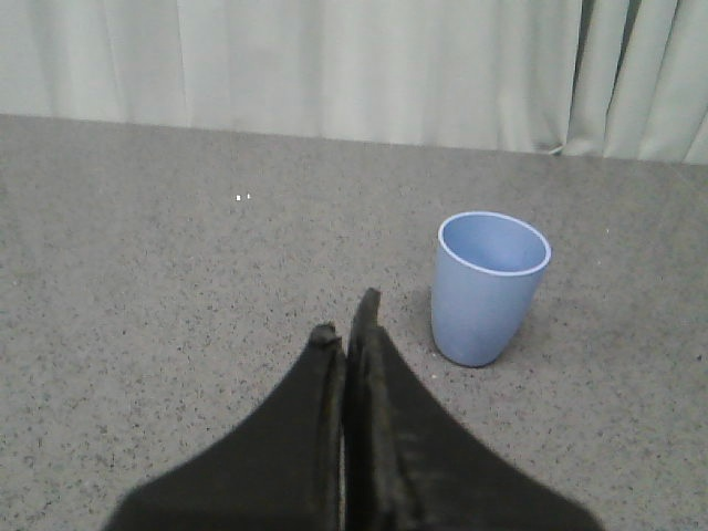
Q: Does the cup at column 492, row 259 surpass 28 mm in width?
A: yes
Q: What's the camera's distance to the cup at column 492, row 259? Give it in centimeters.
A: 43.5 cm
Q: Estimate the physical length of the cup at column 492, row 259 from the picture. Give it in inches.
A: 4.7 in
